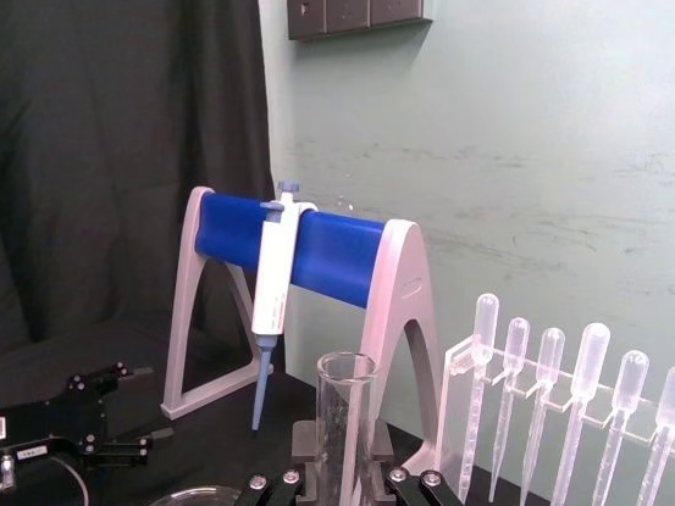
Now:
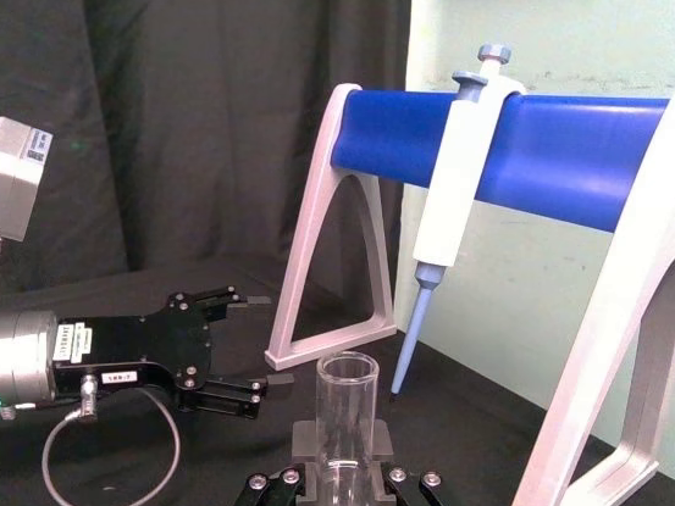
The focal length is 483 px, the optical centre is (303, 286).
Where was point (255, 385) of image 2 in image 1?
[142, 441]
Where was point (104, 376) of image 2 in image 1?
[19, 453]
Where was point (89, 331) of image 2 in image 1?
[3, 419]
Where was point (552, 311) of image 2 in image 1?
hidden
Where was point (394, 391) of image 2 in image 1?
[255, 429]
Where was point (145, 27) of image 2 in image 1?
[27, 127]
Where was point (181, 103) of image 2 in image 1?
[67, 187]
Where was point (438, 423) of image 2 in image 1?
hidden
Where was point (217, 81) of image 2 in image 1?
[100, 165]
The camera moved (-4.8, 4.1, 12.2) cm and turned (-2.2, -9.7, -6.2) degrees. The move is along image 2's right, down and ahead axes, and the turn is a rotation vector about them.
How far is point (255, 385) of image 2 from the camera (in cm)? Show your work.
Match in image 1: (142, 441)
Lens distortion: small
Corrected for the turn = (142, 441) rotated by (2.2, 9.7, 6.2) degrees = (216, 402)
Disparity in x = 216 − 255 = -39 px
Pixels from centre = 216 − 303 = -87 px
Depth = (focal length × move right − pixels from centre × move ahead) ÷ disparity = (483 × (-4.8) − (-87) × 12.2) ÷ (-39) = (-2318.4 − (-1061.4)) ÷ (-39) = -1257 ÷ (-39) = 32.2 cm
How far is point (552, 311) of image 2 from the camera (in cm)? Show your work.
Match in image 1: hidden, so can't triangulate
Depth by eye ≈ 72.9 cm
